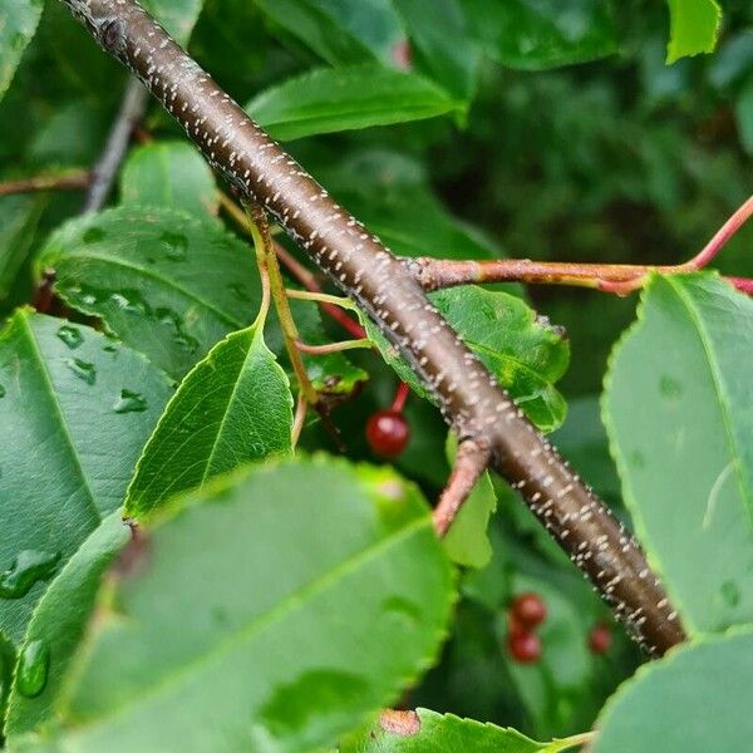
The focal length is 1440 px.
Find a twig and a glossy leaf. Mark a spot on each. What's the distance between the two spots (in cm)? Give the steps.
Twig: pixel (281, 305), depth ~ 22.1 cm
Glossy leaf: pixel (443, 737), depth ~ 20.9 cm
Gap across the image ~ 6.8 cm
Depth gap = 22.1 - 20.9 = 1.2 cm
Total distance = sqrt(gap across the image**2 + depth gap**2) = sqrt(6.8**2 + 1.2**2) = 6.9 cm
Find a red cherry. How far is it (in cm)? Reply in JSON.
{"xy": [388, 433], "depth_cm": 28.9}
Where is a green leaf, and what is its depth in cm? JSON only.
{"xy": [156, 279], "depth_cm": 24.6}
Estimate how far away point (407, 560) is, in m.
0.164
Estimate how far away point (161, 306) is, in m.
0.243
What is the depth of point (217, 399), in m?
0.210
